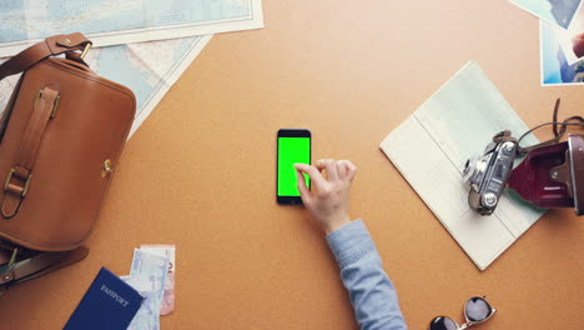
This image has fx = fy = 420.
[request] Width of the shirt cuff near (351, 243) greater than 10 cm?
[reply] No.
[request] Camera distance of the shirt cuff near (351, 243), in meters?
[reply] 0.705
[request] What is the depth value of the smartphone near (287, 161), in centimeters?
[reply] 75.5
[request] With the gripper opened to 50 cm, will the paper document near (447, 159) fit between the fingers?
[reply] Yes.
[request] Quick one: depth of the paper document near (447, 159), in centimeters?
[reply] 76.4
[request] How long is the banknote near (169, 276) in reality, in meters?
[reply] 0.119
